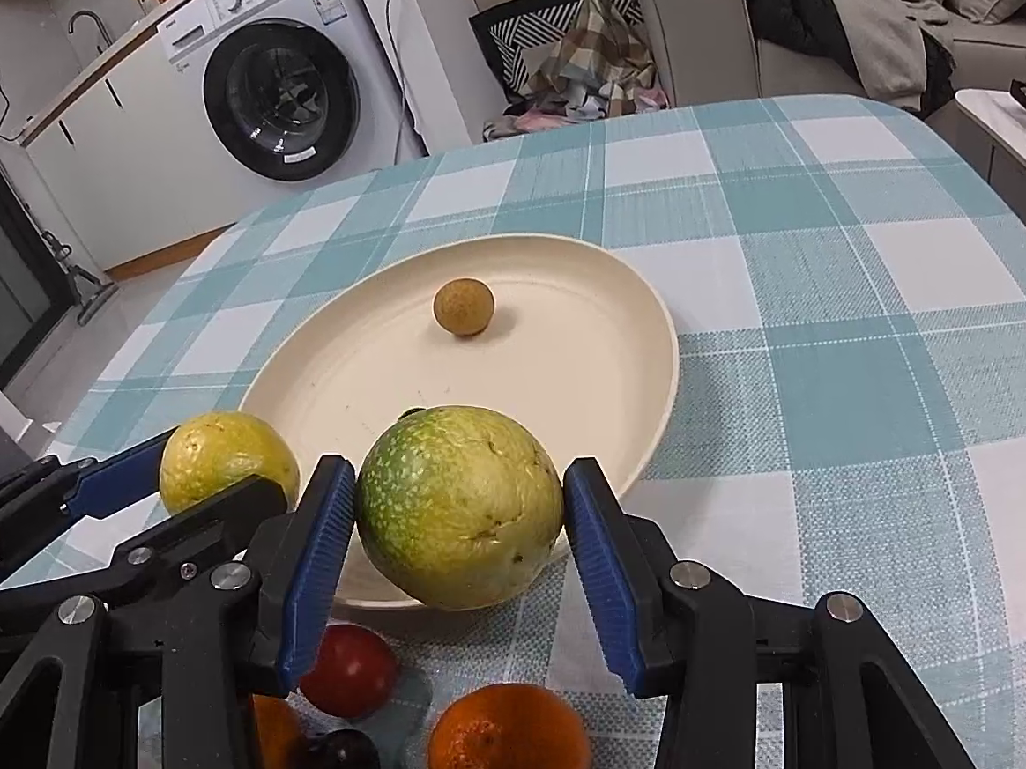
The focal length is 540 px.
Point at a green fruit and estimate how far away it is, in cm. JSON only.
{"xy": [459, 508], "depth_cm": 10.0}
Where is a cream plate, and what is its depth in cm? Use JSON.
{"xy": [576, 353], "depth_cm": 23.0}
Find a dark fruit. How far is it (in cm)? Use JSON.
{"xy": [337, 766], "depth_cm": 11.3}
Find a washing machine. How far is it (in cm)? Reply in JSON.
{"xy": [268, 15], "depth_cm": 114.1}
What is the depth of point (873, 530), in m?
0.126
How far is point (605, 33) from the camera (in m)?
1.392
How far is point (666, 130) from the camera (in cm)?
37.7
